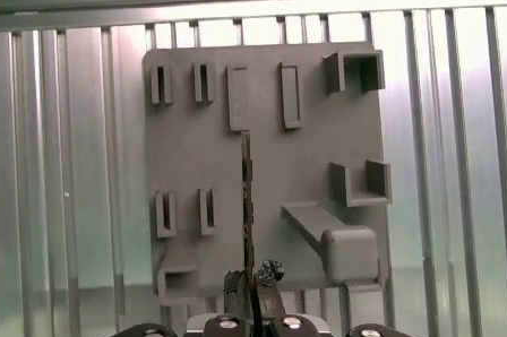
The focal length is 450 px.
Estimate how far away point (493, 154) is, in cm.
41.3
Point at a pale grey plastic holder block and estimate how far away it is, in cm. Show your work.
Position in the image: (304, 98)
Edges: (148, 178), (387, 164)
Apparent span = √((387 - 148)² + (178 - 164)²) = 239 px
Real span ≈ 20.1 cm
Distance = focal length · real span / apparent span = 450 · 20.1 / 239 = 37.8 cm
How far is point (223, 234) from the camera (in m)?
0.391
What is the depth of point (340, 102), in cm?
40.1
